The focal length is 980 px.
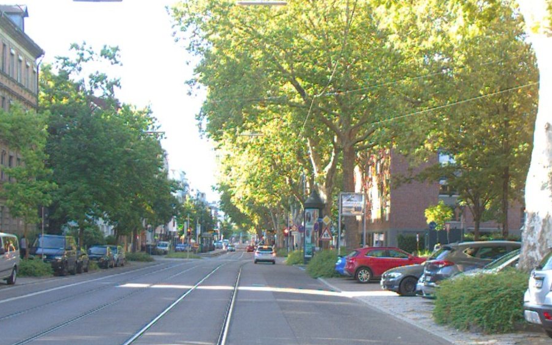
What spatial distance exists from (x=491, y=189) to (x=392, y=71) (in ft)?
33.0

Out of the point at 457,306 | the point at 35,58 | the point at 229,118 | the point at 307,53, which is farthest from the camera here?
the point at 35,58

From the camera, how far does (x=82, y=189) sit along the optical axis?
58.9 m

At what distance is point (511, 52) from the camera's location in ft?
154

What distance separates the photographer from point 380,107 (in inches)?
1832

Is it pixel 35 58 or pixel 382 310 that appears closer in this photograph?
pixel 382 310

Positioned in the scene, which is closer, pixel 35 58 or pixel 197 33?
pixel 197 33

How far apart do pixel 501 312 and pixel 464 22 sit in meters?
11.0

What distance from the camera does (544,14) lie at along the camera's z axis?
19160mm

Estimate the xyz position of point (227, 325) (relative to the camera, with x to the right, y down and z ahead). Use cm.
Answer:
(-94, 285, 1907)

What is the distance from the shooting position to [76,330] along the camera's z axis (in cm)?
1706

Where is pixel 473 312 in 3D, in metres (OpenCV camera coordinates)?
(3.57, 2.41, 17.68)

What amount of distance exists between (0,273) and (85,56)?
97.4ft

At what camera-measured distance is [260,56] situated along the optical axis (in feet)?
166

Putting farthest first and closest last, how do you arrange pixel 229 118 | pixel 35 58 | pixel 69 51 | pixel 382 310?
pixel 35 58 → pixel 69 51 → pixel 229 118 → pixel 382 310

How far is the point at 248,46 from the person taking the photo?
47.8 m

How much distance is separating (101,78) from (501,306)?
49.8 meters

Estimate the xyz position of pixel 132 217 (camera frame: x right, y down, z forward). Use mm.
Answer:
(-11100, 3290, 75758)

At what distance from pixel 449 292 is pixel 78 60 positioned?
47.7 metres

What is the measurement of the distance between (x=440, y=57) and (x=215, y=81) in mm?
13649

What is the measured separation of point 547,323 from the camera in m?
15.5

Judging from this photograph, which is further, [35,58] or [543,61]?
[35,58]

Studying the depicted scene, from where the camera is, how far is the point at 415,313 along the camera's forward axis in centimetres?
2332
